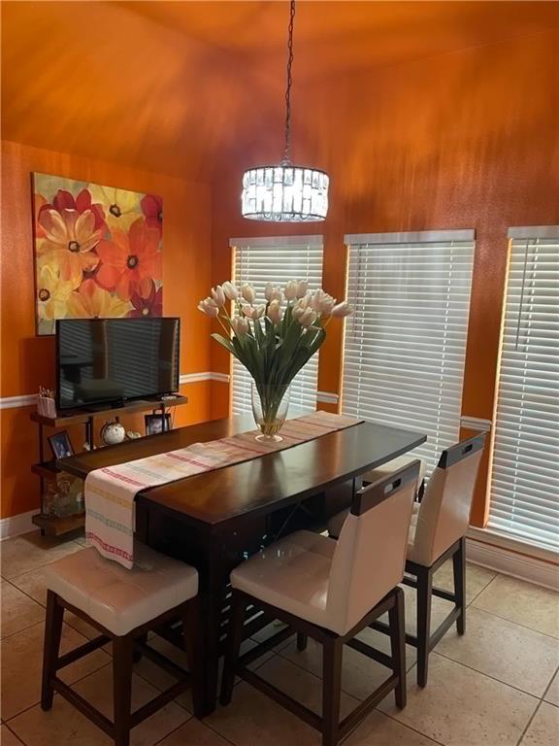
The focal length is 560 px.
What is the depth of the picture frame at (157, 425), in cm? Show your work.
Endpoints: (144, 424), (171, 424)
True size ≈ 19.8 cm
Apparent size = 171 - 144 = 27 px
Distance from the camera = focal length × true size / apparent size = 560 × 19.8 / 27 = 410.7 cm
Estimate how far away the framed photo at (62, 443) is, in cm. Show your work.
Endpoints: (56, 432), (64, 458)
True size ≈ 18.0 cm
Apparent size = √((64 - 56)² + (458 - 432)²) = 27 px
Distance from the camera = focal length × true size / apparent size = 560 × 18.0 / 27 = 373.3 cm
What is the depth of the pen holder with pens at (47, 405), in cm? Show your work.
Endpoints: (44, 388), (47, 418)
True size ≈ 18.9 cm
Apparent size = √((47 - 44)² + (418 - 388)²) = 30 px
Distance from the camera = focal length × true size / apparent size = 560 × 18.9 / 30 = 352.8 cm
